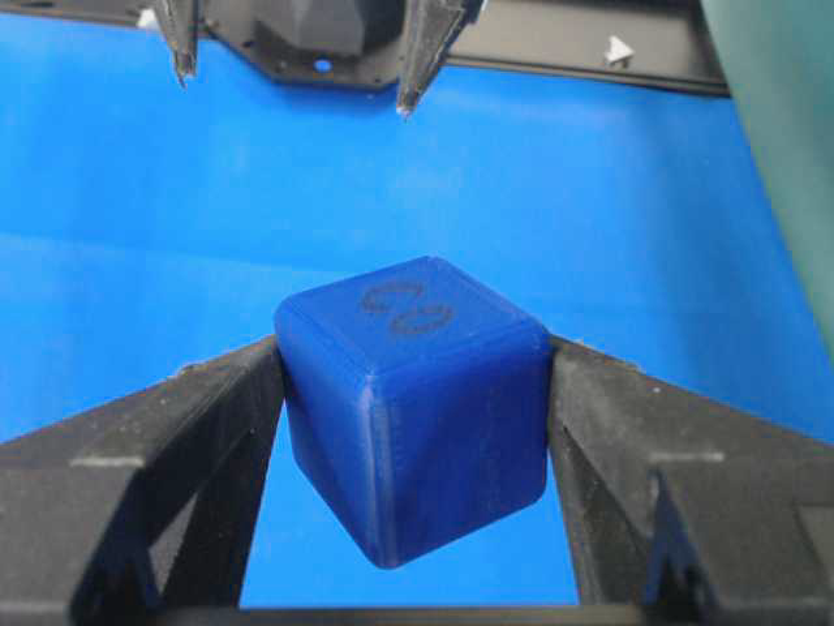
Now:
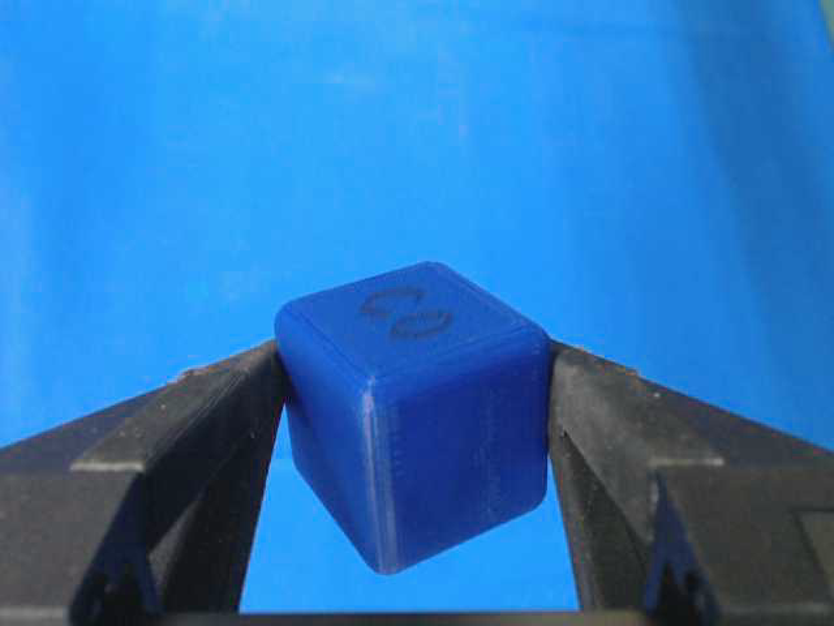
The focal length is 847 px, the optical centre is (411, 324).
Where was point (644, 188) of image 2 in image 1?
hidden
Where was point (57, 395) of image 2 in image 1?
out of view
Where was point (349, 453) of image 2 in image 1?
moved
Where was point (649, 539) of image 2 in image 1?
on the gripper
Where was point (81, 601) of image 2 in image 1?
on the gripper
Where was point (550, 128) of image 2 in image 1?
hidden
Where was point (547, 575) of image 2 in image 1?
out of view
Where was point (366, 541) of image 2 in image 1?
moved
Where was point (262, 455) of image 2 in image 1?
on the gripper
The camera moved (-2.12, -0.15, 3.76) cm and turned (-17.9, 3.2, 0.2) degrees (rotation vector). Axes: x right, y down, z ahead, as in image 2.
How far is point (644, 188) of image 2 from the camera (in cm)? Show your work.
In image 1: hidden, so can't triangulate
Depth by eye ≈ 49.1 cm
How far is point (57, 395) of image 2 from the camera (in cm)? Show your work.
In image 1: out of view, so can't triangulate
Depth by eye ≈ 38.4 cm
